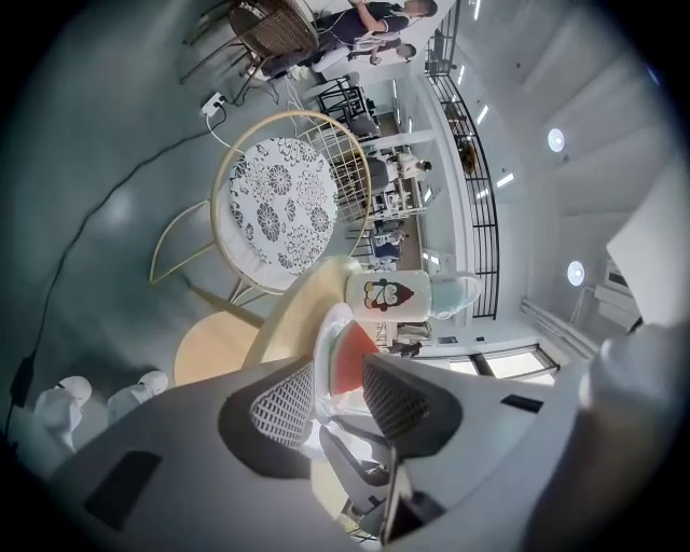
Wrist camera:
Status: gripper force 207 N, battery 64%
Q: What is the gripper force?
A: 207 N
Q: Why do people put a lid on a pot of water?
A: A lid traps heat and steam, so the water boils faster.
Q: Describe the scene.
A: A gripper with two dark, mesh-like fingers reaches toward a red wedge on a plate on a light wooden table, seen sideways through a fisheye lens. A bottle with a cartoon character stands nearby, beside a round-framed chair. Behind them is a bright, open room with people, more furniture and an upper level with a black railing.
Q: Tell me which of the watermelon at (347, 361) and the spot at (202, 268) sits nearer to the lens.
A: The nearer one is the watermelon at (347, 361).
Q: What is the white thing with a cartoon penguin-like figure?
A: A bottle
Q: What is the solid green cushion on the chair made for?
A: The chair's cushion isn't solid green; it's white with a dark floral pattern, and it's there to sit on.
